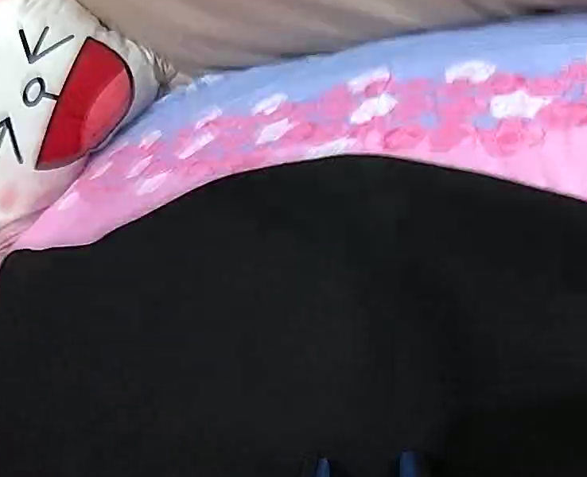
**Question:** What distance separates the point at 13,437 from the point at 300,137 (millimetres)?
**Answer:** 279mm

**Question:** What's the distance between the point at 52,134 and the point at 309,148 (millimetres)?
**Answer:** 436mm

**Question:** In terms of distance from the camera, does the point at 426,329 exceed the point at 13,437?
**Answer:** no

